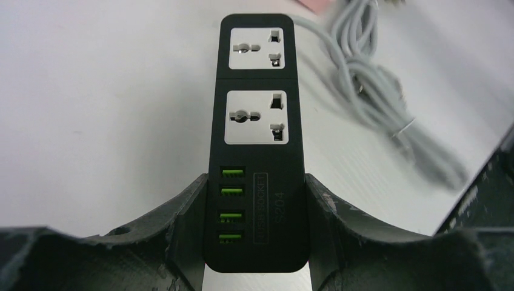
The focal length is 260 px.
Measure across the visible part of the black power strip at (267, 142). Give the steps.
True span ≈ 4.7 cm
Endpoints: (211, 144), (302, 142)
Apparent span = √((302 − 211)² + (144 − 142)²) = 91 px
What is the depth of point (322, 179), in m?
0.25
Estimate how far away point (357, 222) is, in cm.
8.0
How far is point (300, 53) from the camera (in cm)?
29.2
